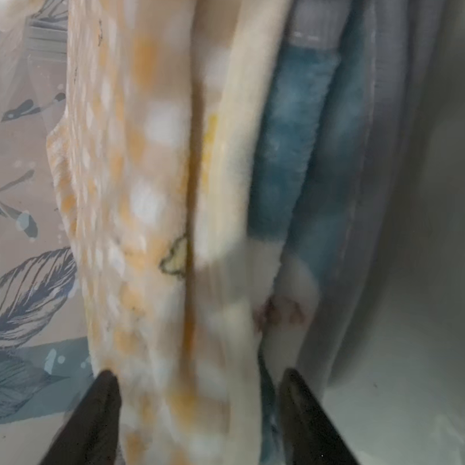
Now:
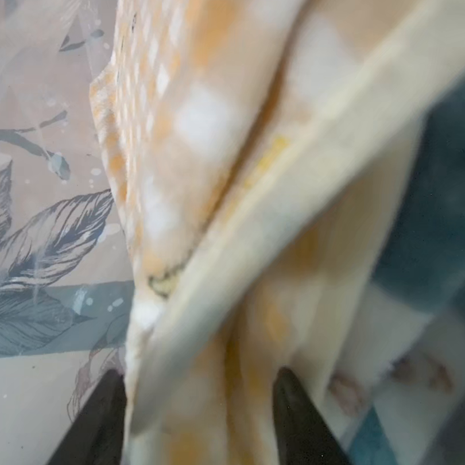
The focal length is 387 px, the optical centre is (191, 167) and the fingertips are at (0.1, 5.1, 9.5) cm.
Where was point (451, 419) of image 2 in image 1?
[303, 344]
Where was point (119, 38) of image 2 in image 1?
[69, 92]
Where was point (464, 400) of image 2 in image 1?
[310, 326]
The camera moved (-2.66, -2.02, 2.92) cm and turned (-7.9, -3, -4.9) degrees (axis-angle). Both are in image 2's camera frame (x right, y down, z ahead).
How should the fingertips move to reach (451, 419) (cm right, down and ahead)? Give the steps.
Match in image 1: (303, 344)
Lens distortion: small
Corrected for the turn = (303, 344) rotated by (7.9, 3, 4.9) degrees = (306, 294)
Shift in x = 306 - 451 = -145 px
Pixels from centre = 306 - 191 = 115 px
Depth = (focal length * move right - pixels from centre * move ahead) / shift = (387 * (-2.66) - 115 * 2.92) / (-145) = (-1029.42 - 335.8) / (-145) = -1365.22 / (-145) = 9.4 cm
Right of the camera ~ 6.4 cm
Down from the camera ~ 5.8 cm
Offset = (right, down, depth) - fingertips = (6.4, 5.8, 9.4) - (0.1, 5.1, 9.5) = (6.3, 0.7, -0.1) cm
Between the fingers? no
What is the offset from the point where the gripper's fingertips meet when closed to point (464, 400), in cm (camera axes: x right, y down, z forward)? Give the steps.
Match in image 1: (310, 326)
Lens distortion: small
Corrected for the turn = (310, 326) rotated by (7.9, 3, 4.9) degrees = (315, 279)
Shift in x = 315 - 464 = -149 px
Pixels from centre = 315 - 191 = 124 px
Depth = (focal length * move right - pixels from centre * move ahead) / shift = (387 * (-2.66) - 124 * 2.92) / (-149) = (-1029.42 - 362.08) / (-149) = -1391.5 / (-149) = 9.3 cm
Right of the camera ~ 6.6 cm
Down from the camera ~ 5.3 cm
Offset = (right, down, depth) - fingertips = (6.6, 5.3, 9.3) - (0.1, 5.1, 9.5) = (6.5, 0.2, -0.2) cm
Between the fingers? no
